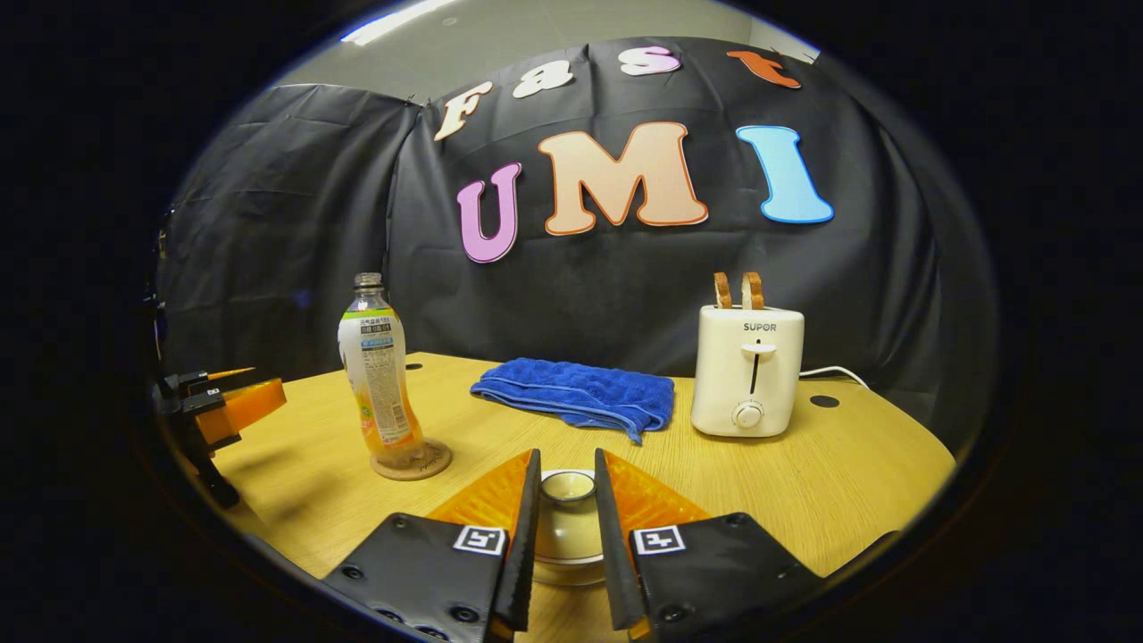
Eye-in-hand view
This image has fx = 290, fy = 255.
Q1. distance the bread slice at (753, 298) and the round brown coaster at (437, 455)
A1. 458 mm

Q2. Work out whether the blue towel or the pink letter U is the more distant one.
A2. the pink letter U

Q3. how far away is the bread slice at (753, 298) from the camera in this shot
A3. 337 mm

